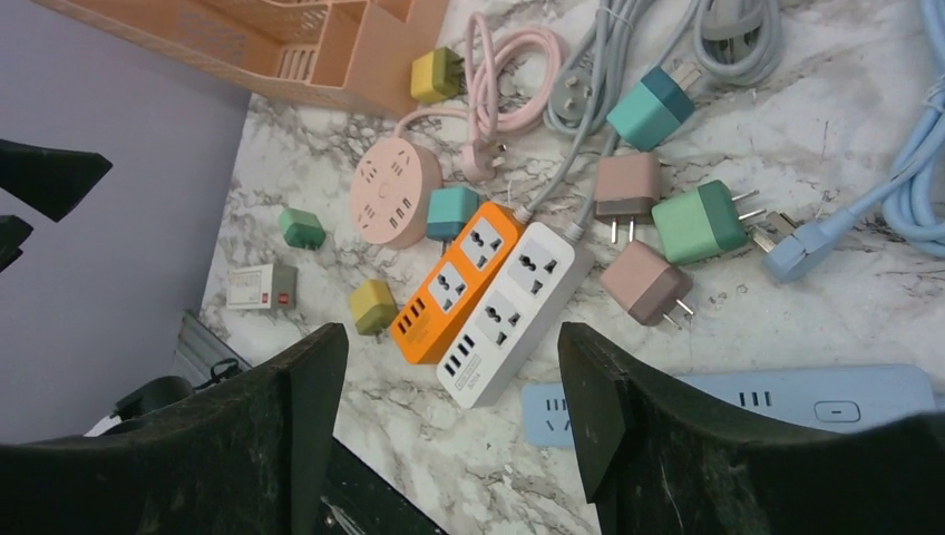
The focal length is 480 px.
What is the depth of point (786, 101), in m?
0.297
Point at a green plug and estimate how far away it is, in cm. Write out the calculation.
Location: (303, 233)
Opposite edges: (278, 224), (325, 235)
Apparent size = √((325 - 278)² + (235 - 224)²) = 48 px
Physical size ≈ 5.4 cm
Distance = focal length · physical size / apparent size = 480 · 5.4 / 48 = 54.0 cm
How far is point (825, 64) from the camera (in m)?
0.287
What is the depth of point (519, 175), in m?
0.416
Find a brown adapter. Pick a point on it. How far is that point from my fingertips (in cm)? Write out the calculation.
Where the fingertips would meet: pixel (453, 330), depth ≈ 14.9 cm
Brown adapter: pixel (644, 283), depth ≈ 31.3 cm
Ahead = object depth - fingertip depth = 31.3 - 14.9 = 16.4 cm
Right of the fingertips ≈ 11.6 cm
Down from the fingertips ≈ -1.0 cm
Distance = √(ahead² + right² + down²) = √(16.4² + 11.6² + (-1.0)²) = 20.1 cm
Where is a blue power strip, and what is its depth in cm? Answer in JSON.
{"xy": [841, 400], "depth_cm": 24.3}
